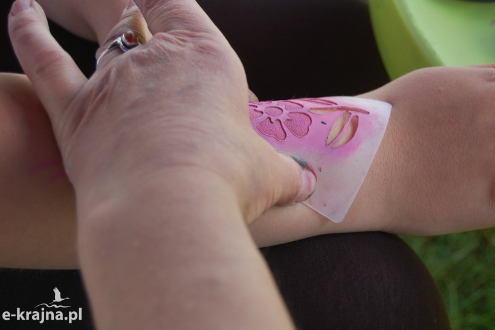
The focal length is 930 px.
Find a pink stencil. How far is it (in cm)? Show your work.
Pixel: (326, 142)
Edges: (251, 103), (365, 172)
Apparent size = sqrt((365 - 251)^2 + (172 - 103)^2) = 133 px
Real size ≈ 6.7 cm
Distance from the camera = focal length * real size / apparent size = 930 * 6.7 / 133 = 46.8 cm
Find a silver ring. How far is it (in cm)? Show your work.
Pixel: (121, 44)
Edges: (95, 61), (136, 35)
Apparent size = sqrt((136 - 95)^2 + (61 - 35)^2) = 49 px
Real size ≈ 2.0 cm
Distance from the camera = focal length * real size / apparent size = 930 * 2.0 / 49 = 38.0 cm
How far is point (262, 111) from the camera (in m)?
0.468
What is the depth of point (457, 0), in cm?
50.3
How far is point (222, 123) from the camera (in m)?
0.351
